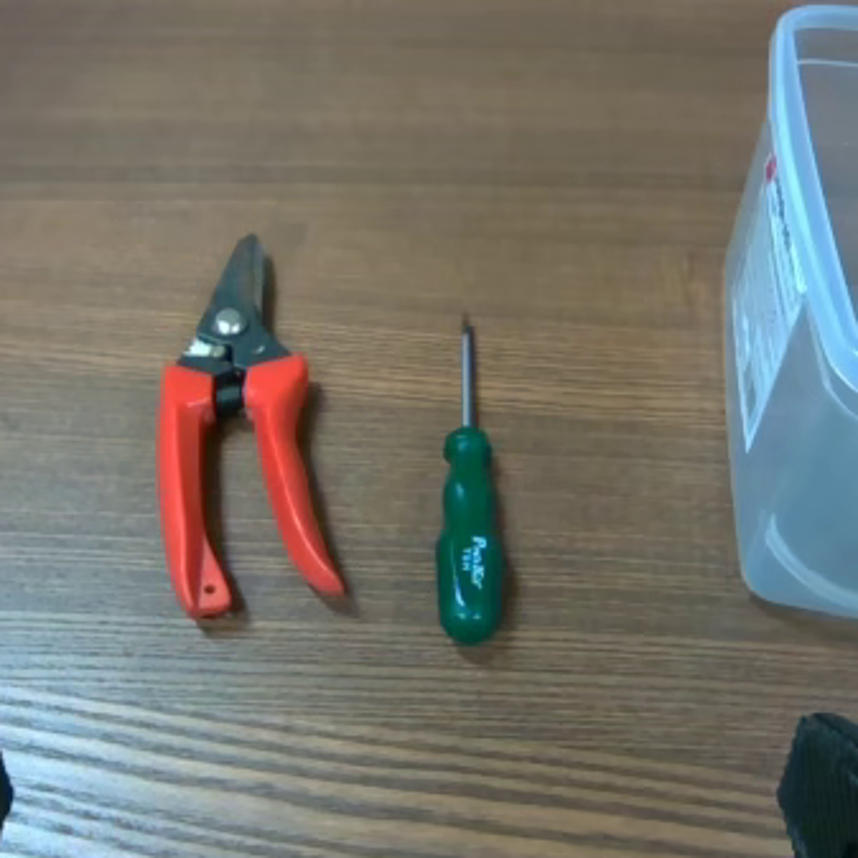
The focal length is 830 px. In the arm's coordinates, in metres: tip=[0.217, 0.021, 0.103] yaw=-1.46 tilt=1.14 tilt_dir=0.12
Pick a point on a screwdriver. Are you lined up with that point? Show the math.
Screwdriver: at (469, 543)
Spot straight below the gripper: below the image
Offset right in the image: about 0.020 m
Offset up in the image: about 0.096 m
Image right, in the arm's axes = (cos(yaw), sin(yaw)) = (cos(-1.46), sin(-1.46)) = (0.111, -0.994)
Image up, in the arm's axes = (-sin(yaw), cos(yaw)) = (0.994, 0.111)
Move = offset right * image right + offset up * image up = 0.020 * (0.111, -0.994) + 0.096 * (0.994, 0.111) = (0.098, -0.009) m
New position = tip + move = (0.217, 0.021) + (0.098, -0.009) = (0.315, 0.012) m
Length of the move = sqrt(0.098^2 + (-0.009)^2) = 0.098 m
Lined up (within 0.02 m)? 0.098 >= 0.02, so no
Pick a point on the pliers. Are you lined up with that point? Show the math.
Pliers: at (232, 372)
Spot straight below the gripper: below the image
Offset right in the image: about -0.059 m
Offset up in the image: about 0.170 m
Image right, in the arm's axes = (cos(yaw), sin(yaw)) = (cos(-1.46), sin(-1.46)) = (0.111, -0.994)
Image up, in the arm's axes = (-sin(yaw), cos(yaw)) = (0.994, 0.111)
Move = offset right * image right + offset up * image up = -0.059 * (0.111, -0.994) + 0.170 * (0.994, 0.111) = (0.162, 0.078) m
New position = tip + move = (0.217, 0.021) + (0.162, 0.078) = (0.379, 0.099) m
Length of the move = sqrt(0.162^2 + 0.078^2) = 0.180 m
Lined up (within 0.02 m)? 0.180 >= 0.02, so no
